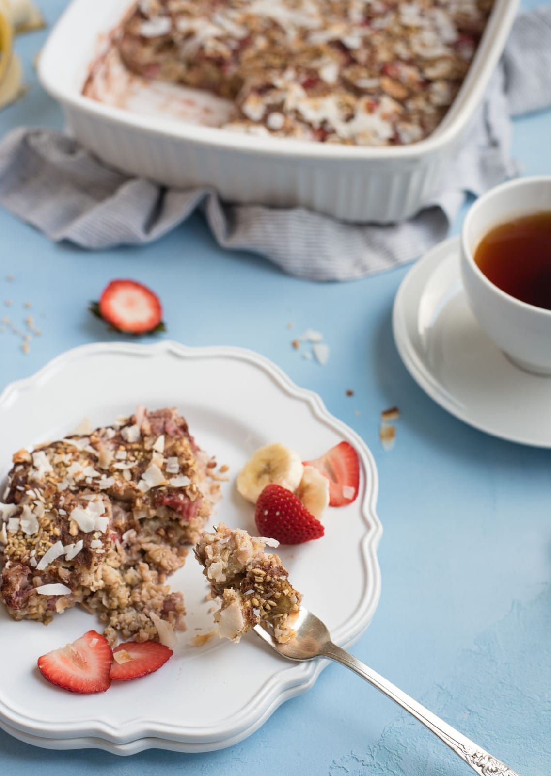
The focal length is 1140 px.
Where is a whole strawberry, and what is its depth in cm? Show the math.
Location: (285, 517)
Endpoints: (258, 497), (319, 538)
Apparent size = sqrt((319 - 258)^2 + (538 - 497)^2) = 73 px
Physical size ≈ 3.7 cm
Depth = focal length * physical size / apparent size = 1140 * 3.7 / 73 = 57.8 cm
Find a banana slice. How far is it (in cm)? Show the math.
Location: (270, 471)
Endpoints: (237, 487), (299, 457)
Apparent size = sqrt((299 - 237)^2 + (487 - 457)^2) = 69 px
Physical size ≈ 3.6 cm
Depth = focal length * physical size / apparent size = 1140 * 3.6 / 69 = 59.5 cm
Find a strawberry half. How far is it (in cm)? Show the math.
Location: (80, 664)
Endpoints: (41, 673), (112, 658)
Apparent size = sqrt((112 - 41)^2 + (673 - 658)^2) = 73 px
Physical size ≈ 3.4 cm
Depth = focal length * physical size / apparent size = 1140 * 3.4 / 73 = 53.1 cm
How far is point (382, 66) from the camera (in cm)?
79.0
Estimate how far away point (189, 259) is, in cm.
75.9
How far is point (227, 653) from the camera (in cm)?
54.8
